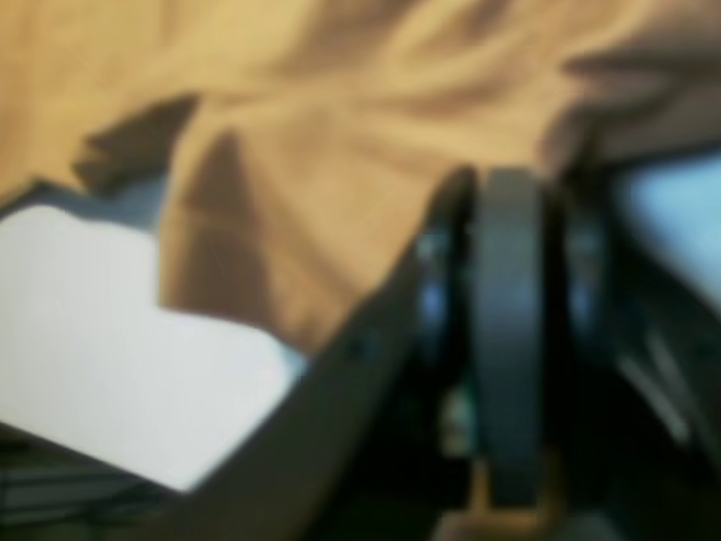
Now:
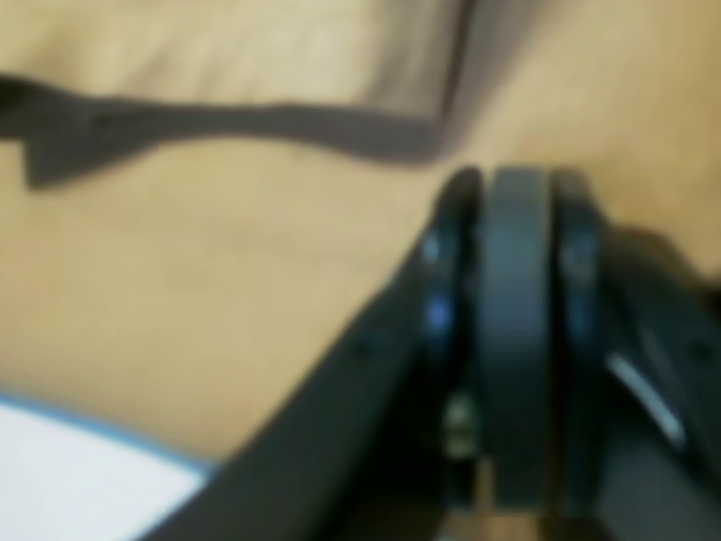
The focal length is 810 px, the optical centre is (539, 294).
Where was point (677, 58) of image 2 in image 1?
out of view
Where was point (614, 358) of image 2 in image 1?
on the gripper
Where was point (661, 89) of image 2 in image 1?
out of view
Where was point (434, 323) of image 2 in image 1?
on the gripper
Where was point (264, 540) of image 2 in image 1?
on the gripper
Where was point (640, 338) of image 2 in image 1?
on the gripper
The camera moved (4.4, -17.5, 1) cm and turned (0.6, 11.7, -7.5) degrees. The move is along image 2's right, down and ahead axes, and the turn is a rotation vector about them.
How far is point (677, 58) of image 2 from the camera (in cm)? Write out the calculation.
Same point in image 1: out of view, so can't triangulate
Depth ≈ 12.1 cm
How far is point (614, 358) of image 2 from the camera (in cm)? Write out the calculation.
Same point in image 1: it moves with the camera, so can't triangulate
Depth ≈ 9.1 cm
